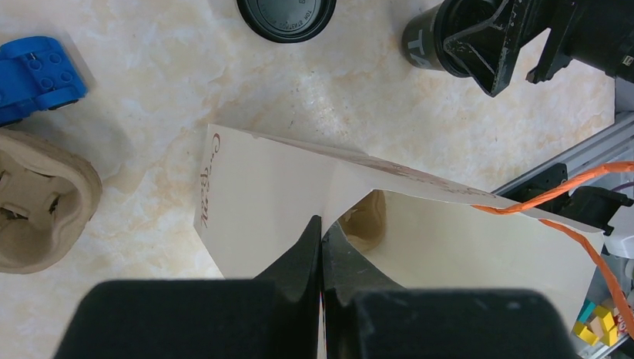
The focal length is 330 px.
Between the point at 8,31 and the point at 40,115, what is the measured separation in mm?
72

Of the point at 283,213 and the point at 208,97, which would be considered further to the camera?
the point at 208,97

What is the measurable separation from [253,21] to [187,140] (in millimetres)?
143

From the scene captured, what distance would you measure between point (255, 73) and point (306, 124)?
83mm

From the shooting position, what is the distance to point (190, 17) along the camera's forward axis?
0.34 m

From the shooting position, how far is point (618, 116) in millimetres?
635

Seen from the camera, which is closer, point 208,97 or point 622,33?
point 622,33

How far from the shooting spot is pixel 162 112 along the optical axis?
1.145ft

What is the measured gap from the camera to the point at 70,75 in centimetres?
29.8

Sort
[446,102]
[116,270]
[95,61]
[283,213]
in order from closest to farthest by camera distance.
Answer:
[283,213], [95,61], [116,270], [446,102]

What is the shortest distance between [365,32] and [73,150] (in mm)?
343

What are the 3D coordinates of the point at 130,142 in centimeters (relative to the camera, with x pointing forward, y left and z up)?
(34.6, 19.3, 3.9)

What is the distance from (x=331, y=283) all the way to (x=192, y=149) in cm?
32.9

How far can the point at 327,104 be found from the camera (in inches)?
16.14

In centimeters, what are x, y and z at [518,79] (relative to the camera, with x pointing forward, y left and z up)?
(50.7, -31.3, 15.5)

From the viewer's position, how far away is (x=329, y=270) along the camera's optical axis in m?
0.09

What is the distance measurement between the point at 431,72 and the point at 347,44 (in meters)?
0.13

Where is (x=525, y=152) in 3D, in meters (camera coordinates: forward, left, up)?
(0.550, -0.351, 0.046)

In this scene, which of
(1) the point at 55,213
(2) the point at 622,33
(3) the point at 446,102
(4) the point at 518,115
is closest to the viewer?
(2) the point at 622,33

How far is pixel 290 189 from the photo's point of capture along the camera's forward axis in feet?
0.57

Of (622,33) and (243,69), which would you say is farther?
(243,69)

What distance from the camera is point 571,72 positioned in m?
0.54

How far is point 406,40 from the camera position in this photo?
1.329 feet
